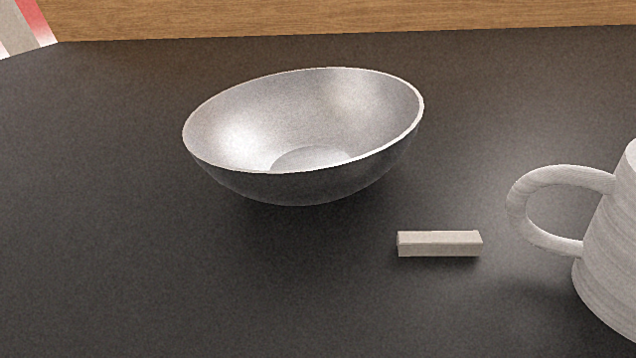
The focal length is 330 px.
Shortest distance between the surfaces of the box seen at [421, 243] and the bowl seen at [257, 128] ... 0.04 m
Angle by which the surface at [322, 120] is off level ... 42 deg
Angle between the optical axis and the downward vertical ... 54 deg
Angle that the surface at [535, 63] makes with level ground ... 0 deg
